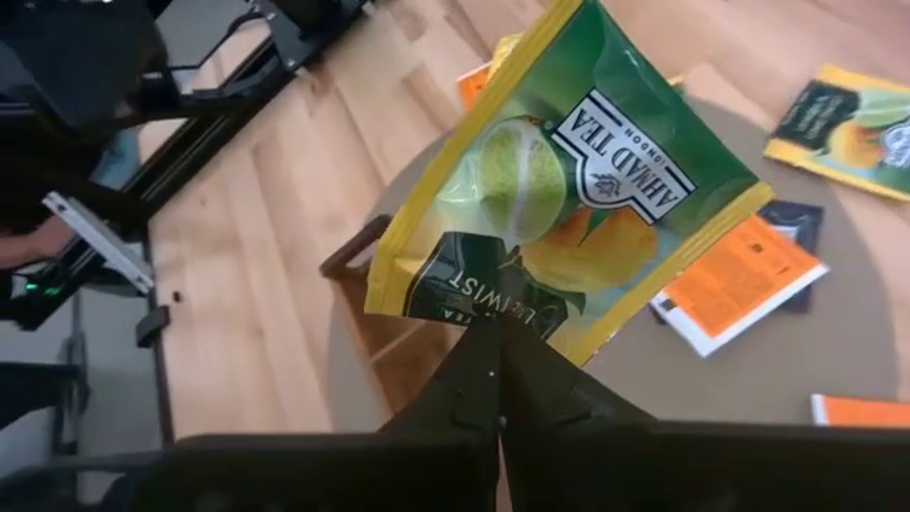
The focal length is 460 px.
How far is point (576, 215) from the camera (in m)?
0.099
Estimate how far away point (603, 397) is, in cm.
6.7
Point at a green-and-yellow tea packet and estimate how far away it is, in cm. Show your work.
Position in the image: (570, 185)
Endpoints: (424, 317), (674, 89)
Size in the image = √((674 − 424)² + (317 − 89)²) = 338 px
Physical size ≈ 7.1 cm
Depth = focal length × physical size ÷ size in the image = 460 × 7.1 ÷ 338 = 9.7 cm
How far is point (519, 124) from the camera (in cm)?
9.3
